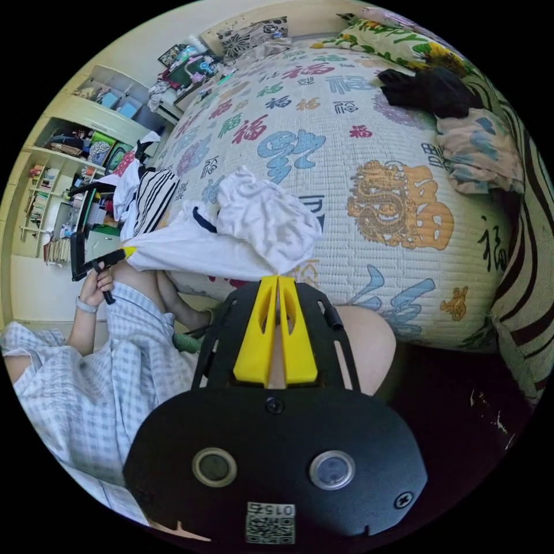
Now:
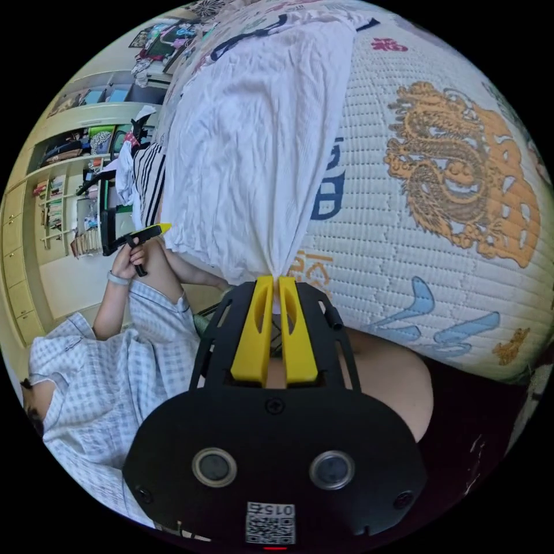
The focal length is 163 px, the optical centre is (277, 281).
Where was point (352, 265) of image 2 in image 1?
[331, 263]
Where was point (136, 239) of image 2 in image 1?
moved
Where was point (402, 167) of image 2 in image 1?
[355, 210]
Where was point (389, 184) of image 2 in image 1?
[348, 220]
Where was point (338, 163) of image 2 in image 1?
[321, 209]
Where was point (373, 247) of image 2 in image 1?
[342, 251]
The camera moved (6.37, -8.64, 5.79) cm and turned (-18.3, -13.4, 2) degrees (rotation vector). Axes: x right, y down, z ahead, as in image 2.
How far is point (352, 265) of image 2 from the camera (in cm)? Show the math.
In image 1: (331, 263)
Lens distortion: small
Without the rotation = (331, 263) rotated by (18.3, 13.4, -2) degrees = (385, 197)
Shift in y = 197 - 265 = -68 px
Pixels from centre = 197 - 281 = -84 px
Depth = (focal length × move down - pixels from centre × move ahead) / shift = (163 × (-8.64) - (-84) × 5.79) / (-68) = (-1408.32 - (-486.36)) / (-68) = -921.96 / (-68) = 13.6 cm
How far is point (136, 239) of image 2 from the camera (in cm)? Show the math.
In image 1: it moved, so can't triangulate
Depth by eye ≈ 32.0 cm
